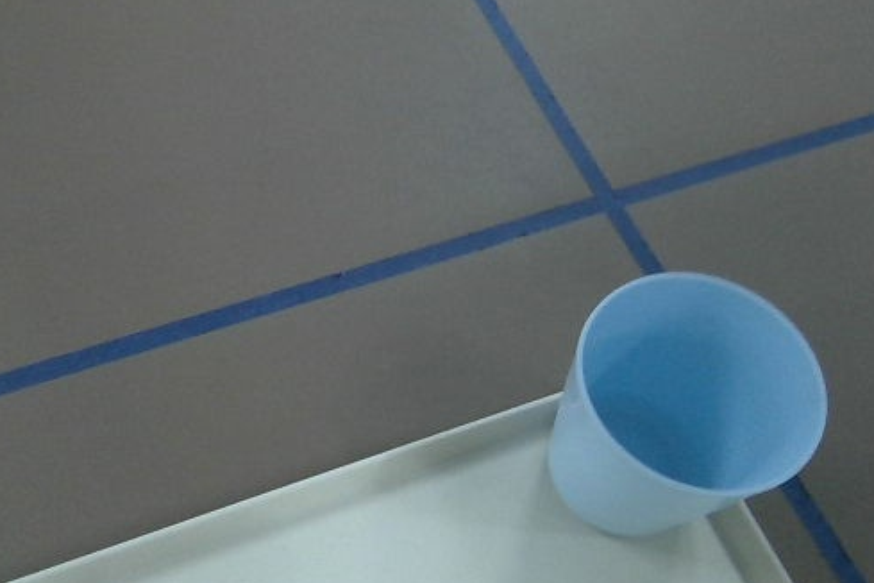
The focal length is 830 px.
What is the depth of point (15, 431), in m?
0.323
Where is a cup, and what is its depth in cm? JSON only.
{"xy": [694, 397], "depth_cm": 30.5}
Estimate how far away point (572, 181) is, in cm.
39.1
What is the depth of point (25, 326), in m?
0.343
